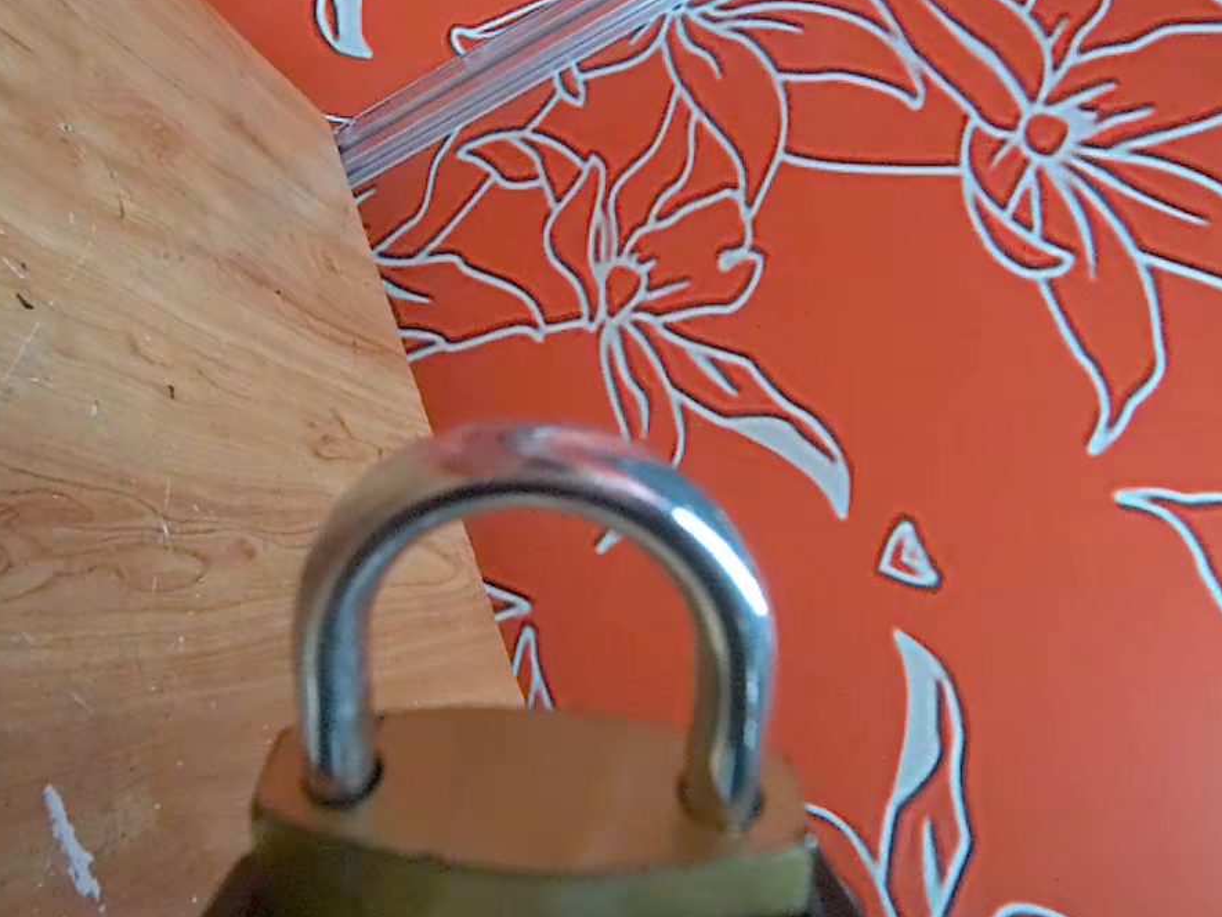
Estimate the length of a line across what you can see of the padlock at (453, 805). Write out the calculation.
True span: about 4.7 cm
Edges: (255, 805), (803, 805)
Span in the image = 803 - 255 = 548 px
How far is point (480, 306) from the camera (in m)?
0.733
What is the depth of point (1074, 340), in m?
0.599
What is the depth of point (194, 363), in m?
0.379
